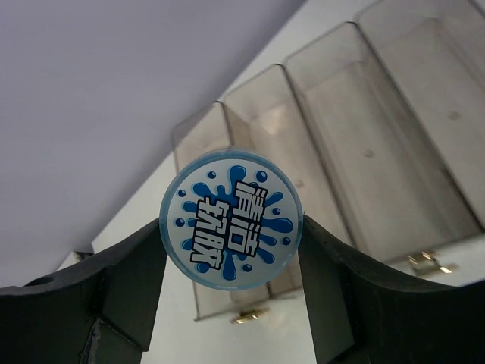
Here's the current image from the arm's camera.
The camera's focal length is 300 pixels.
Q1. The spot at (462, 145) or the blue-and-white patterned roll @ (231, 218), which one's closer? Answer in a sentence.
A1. Of the blue-and-white patterned roll @ (231, 218) and the spot at (462, 145), the shallower in depth is the blue-and-white patterned roll @ (231, 218).

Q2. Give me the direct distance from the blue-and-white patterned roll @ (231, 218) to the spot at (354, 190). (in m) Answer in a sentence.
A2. The blue-and-white patterned roll @ (231, 218) and the spot at (354, 190) sit about 0.20 m from each other.

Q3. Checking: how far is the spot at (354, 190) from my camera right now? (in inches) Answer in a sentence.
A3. Seen from the camera, the spot at (354, 190) lies at a depth of 12 in.

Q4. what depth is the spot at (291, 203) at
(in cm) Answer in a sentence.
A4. Looking through the camera, the spot at (291, 203) is about 13 cm away.

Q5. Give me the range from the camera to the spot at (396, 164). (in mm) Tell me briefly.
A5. The spot at (396, 164) sits 284 mm from the camera.

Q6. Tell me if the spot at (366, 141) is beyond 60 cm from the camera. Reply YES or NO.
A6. NO.

